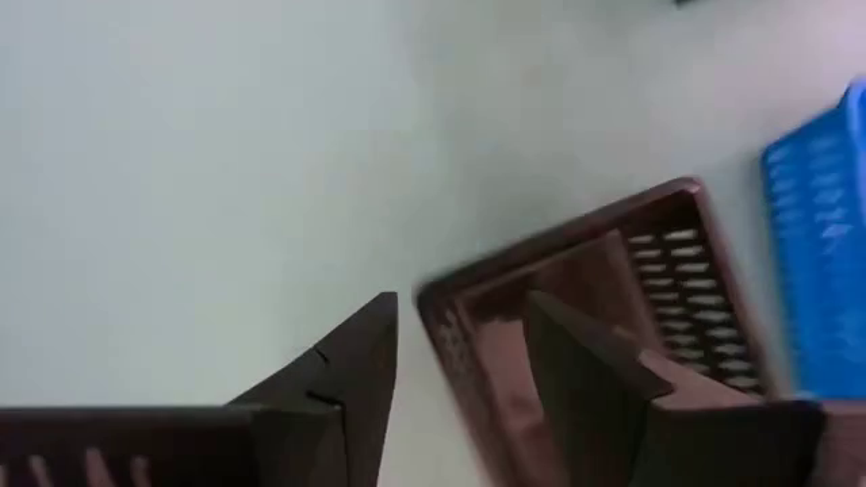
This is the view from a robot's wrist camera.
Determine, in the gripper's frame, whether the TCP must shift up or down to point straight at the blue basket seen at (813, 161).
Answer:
The gripper should go up.
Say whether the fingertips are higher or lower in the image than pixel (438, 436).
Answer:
The fingertips are higher in the image.
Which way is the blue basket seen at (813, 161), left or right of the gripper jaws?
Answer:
Easy: right.
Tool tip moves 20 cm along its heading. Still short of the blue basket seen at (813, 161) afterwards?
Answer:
Nope.
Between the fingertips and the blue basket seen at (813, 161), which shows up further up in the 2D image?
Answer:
In the 2D image, the blue basket seen at (813, 161) appears further up.
